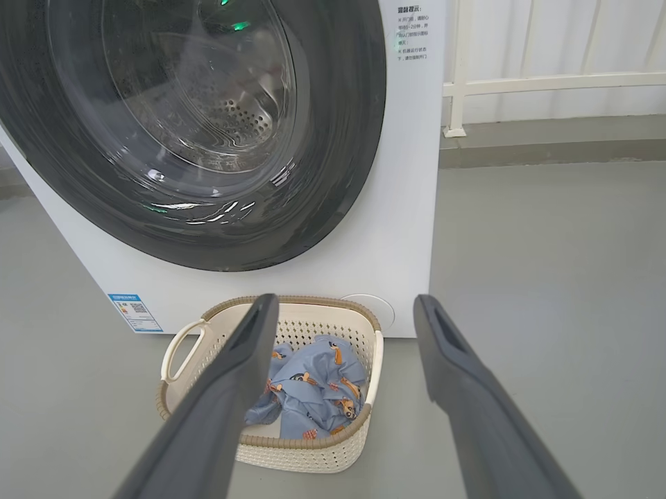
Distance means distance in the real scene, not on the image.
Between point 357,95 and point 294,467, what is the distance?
0.421 meters

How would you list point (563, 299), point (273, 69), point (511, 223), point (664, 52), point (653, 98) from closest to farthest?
1. point (273, 69)
2. point (563, 299)
3. point (511, 223)
4. point (664, 52)
5. point (653, 98)

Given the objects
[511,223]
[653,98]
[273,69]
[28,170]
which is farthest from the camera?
[653,98]

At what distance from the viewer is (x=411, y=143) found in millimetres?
383

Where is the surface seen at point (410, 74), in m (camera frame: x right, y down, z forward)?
(0.078, -0.176, 0.341)

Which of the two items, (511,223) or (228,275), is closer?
(228,275)

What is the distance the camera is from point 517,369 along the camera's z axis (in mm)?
531

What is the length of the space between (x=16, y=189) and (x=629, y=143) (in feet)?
7.098

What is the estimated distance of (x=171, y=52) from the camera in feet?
1.365

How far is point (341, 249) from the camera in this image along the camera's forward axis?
0.483 meters

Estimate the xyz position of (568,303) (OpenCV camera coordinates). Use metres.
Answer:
(0.433, 0.100, 0.622)

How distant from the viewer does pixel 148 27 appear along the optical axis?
15.69 inches

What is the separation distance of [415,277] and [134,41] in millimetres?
473

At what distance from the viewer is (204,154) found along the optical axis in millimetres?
481

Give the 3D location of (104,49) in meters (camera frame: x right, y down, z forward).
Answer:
(-0.279, -0.245, 0.408)

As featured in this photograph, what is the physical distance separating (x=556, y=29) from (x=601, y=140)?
1.184 feet

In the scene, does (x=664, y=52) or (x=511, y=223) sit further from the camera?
(x=664, y=52)

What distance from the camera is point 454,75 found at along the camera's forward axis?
1.048m

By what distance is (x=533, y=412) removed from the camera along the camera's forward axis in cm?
47.4

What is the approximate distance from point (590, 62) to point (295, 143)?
111.0 centimetres

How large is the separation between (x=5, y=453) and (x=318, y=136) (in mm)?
694

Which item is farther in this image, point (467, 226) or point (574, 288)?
point (467, 226)

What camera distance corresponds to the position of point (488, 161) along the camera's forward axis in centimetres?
110.7
